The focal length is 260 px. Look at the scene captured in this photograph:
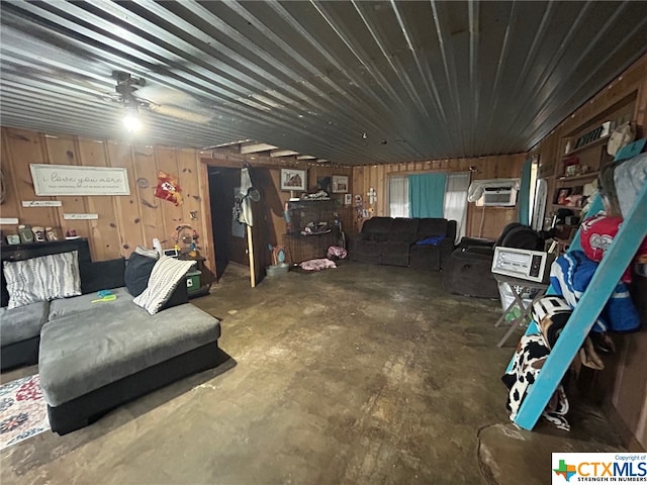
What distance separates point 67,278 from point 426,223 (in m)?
6.00

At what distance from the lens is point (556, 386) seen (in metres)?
1.54

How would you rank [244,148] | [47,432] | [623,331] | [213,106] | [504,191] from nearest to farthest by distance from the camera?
[623,331] < [47,432] < [213,106] < [244,148] < [504,191]

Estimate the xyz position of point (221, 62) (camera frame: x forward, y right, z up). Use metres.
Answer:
(1.61, -0.62, 1.11)

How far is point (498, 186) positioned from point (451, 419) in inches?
201

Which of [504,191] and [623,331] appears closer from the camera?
[623,331]

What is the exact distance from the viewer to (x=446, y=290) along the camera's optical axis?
406 centimetres

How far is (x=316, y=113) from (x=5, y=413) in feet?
11.1

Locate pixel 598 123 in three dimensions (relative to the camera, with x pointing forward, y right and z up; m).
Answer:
(2.46, 2.57, 1.11)

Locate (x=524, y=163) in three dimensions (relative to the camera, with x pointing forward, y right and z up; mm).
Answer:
(5020, 3821, 1511)

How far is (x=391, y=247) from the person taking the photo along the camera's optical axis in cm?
571

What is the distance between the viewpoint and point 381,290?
418 cm

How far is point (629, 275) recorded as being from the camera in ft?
4.58

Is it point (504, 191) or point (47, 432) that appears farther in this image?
point (504, 191)

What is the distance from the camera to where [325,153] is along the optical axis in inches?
192

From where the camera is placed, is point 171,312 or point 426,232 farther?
point 426,232

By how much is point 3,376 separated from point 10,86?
2.30 meters

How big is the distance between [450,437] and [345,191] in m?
6.06

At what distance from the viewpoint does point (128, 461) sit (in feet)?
4.87

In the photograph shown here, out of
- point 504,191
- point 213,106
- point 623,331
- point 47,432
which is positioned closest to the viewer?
point 623,331

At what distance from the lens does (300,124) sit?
3.01 metres

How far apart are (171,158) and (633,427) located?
5305 millimetres

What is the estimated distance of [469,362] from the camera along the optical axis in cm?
231
